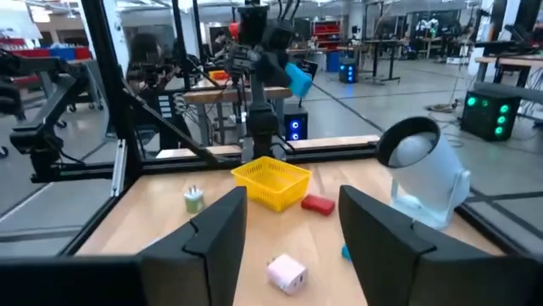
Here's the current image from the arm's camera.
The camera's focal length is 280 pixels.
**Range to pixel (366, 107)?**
Around 13.5 ft

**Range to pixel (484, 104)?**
Around 9.6 ft

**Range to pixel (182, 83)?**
Around 7.2 ft

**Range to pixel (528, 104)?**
Around 10.4 ft

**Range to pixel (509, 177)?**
Around 7.4 ft

